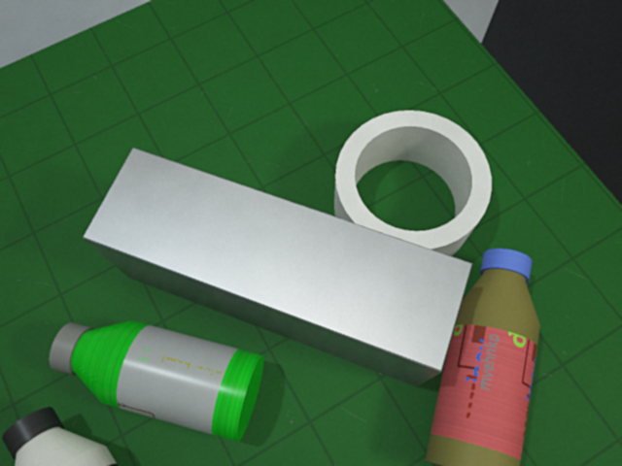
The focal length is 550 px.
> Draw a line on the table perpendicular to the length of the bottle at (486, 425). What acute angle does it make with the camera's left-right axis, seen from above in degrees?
19 deg
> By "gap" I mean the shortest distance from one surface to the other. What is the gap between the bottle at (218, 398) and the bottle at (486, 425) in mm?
108 mm
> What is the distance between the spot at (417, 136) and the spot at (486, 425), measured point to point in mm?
191 mm
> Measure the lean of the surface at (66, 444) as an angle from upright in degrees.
32 deg
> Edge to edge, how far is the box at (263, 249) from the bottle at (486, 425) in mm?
7 mm
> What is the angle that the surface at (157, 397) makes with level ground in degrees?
34 deg
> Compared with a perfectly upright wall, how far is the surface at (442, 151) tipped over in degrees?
0 deg
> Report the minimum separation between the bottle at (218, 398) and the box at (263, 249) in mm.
19 mm
